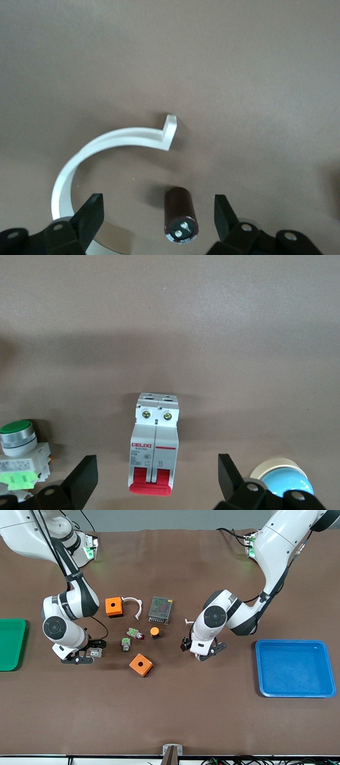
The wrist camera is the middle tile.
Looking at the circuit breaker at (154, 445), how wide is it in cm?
3.6 centimetres
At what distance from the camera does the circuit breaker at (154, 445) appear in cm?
15.6 centimetres
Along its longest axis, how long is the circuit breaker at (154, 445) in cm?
8.8 centimetres
